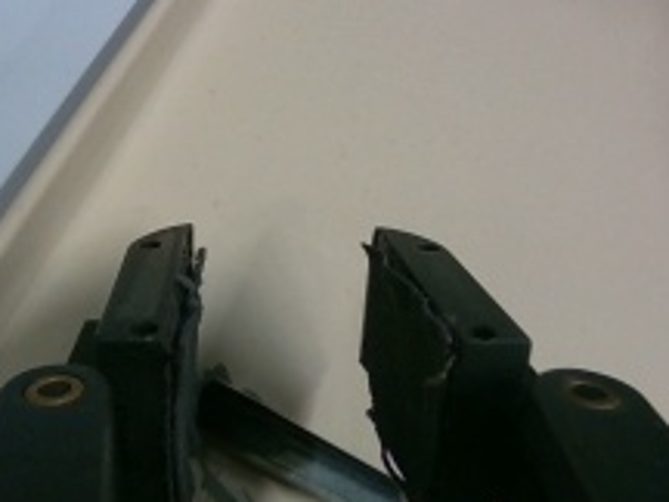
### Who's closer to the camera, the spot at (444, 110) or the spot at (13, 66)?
the spot at (13, 66)

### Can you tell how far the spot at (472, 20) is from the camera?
19.2 cm

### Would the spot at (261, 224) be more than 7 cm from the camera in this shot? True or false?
true

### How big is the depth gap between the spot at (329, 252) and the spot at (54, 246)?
3.0 cm

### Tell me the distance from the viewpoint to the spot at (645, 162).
20.1 cm

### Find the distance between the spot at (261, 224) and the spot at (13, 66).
5.5 cm

